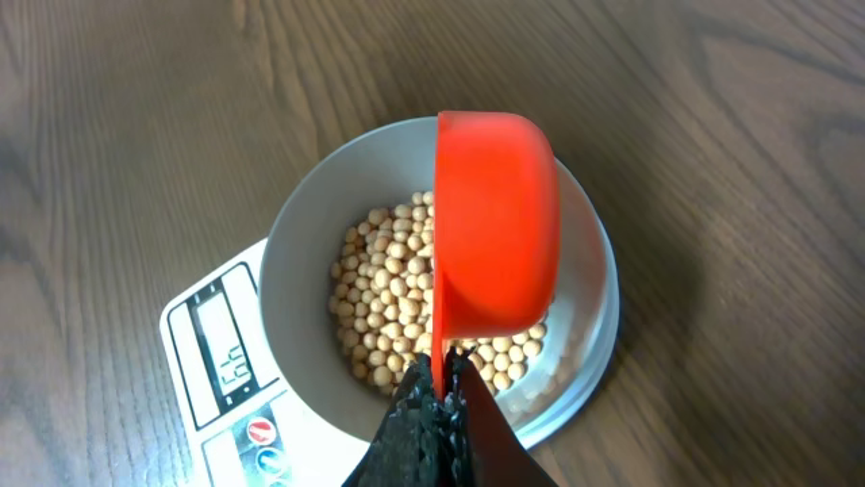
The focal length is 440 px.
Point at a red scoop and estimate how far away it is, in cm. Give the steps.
Location: (496, 187)
Opposite edges: (434, 253), (557, 255)
Size in pixels = sqrt((557 - 434)^2 + (255 - 253)^2) = 123 px
Physical size ≈ 2.7 cm
Depth = focal length * physical size / size in pixels = 440 * 2.7 / 123 = 9.7 cm
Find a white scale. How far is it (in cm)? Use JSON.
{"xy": [262, 441], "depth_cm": 20.1}
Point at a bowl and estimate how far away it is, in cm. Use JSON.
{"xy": [380, 168], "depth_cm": 18.6}
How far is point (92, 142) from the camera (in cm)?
32.1
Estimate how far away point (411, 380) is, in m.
0.08
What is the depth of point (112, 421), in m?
0.23
